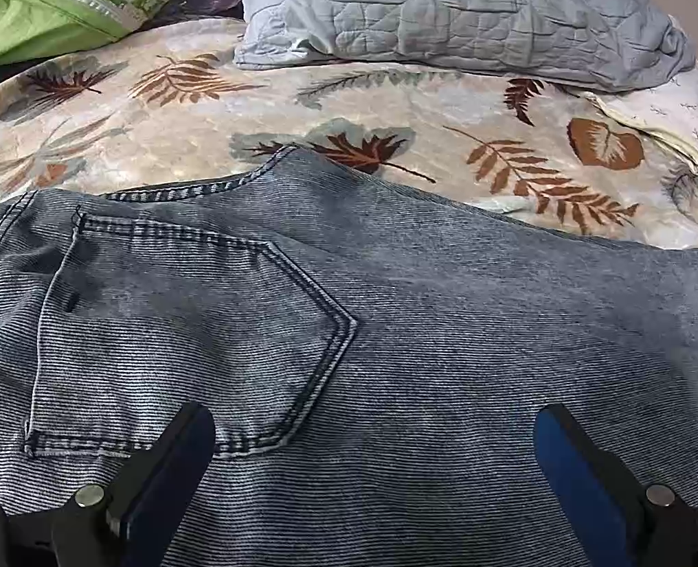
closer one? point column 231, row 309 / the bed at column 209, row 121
Point column 231, row 309, it seems.
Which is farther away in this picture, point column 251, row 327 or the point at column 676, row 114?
It would be the point at column 676, row 114.
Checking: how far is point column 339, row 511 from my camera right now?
12.3 centimeters, roughly.
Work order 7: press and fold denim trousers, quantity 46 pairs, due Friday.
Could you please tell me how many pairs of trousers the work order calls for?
46 pairs
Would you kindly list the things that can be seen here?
Denim clothing with a pocket, a leaf-patterned bedspread, a grey quilted pillow, some green fabric and two dark gripper fingers.
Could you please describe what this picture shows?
A gripper with two dark fingers is held over a grey-blue denim garment spread out on a bed with a leaf-patterned cover and a grey pillow.
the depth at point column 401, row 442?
I'd say 14.6 centimeters.
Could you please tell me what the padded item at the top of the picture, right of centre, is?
A grey quilted pillow
